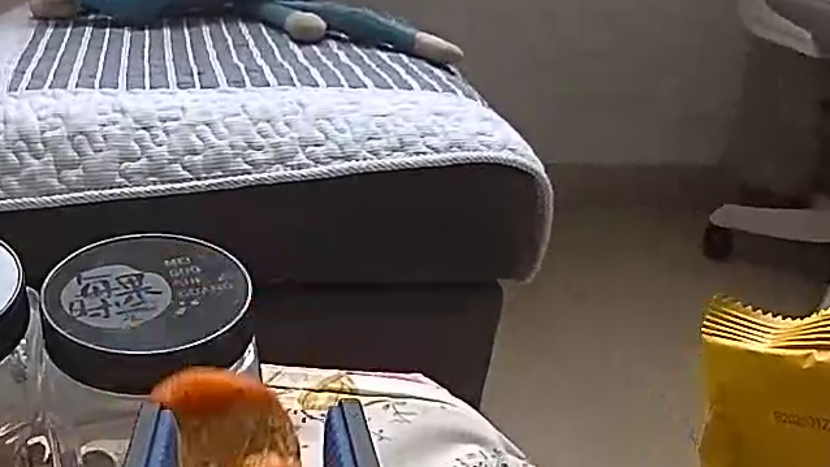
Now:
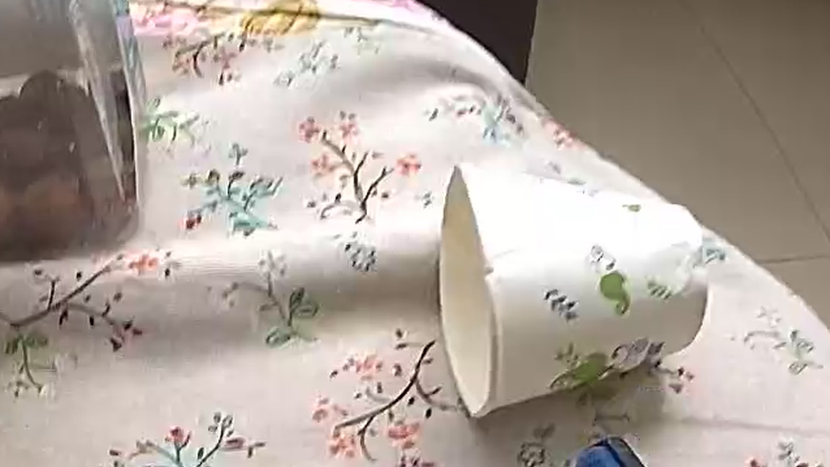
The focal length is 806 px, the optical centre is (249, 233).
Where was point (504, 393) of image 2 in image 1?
out of view
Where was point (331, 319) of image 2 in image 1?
out of view
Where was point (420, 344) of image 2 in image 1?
out of view
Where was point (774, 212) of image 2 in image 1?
out of view
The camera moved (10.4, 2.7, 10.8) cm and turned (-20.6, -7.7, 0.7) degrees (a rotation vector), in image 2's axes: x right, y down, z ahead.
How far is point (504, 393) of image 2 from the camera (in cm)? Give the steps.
Same point in image 1: out of view, so can't triangulate
Depth ≈ 23.4 cm
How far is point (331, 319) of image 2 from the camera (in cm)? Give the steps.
Same point in image 1: out of view, so can't triangulate
Depth ≈ 28.3 cm
